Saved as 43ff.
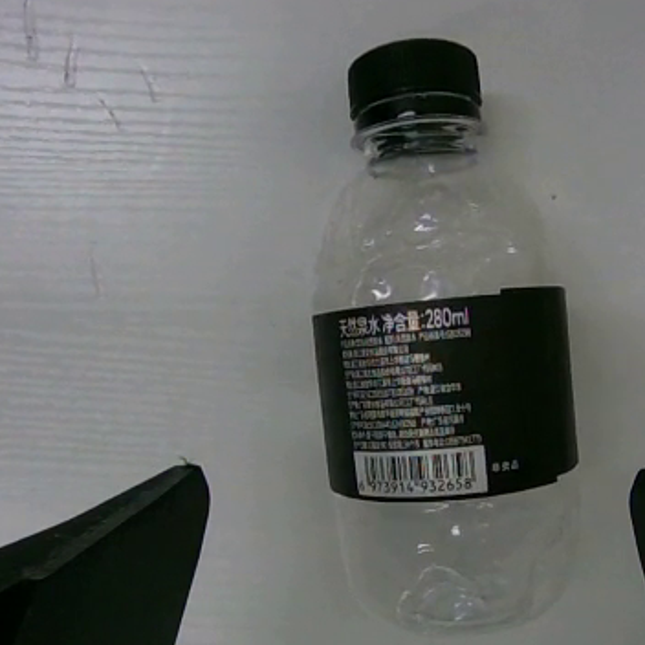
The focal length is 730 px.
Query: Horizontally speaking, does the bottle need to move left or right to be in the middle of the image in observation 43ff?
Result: left
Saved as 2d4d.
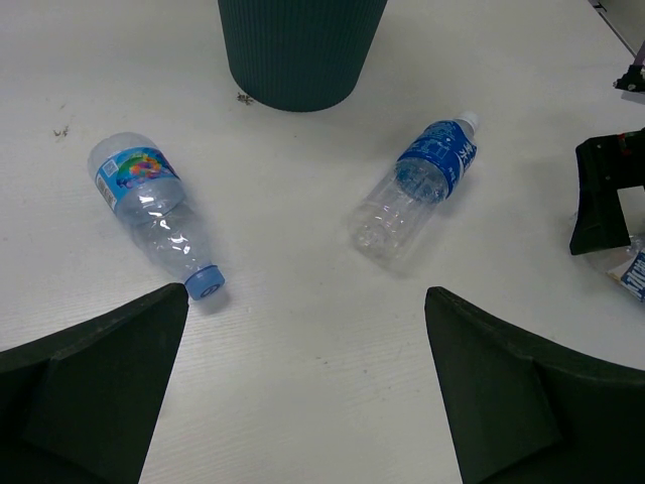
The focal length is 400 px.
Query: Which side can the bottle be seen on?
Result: left
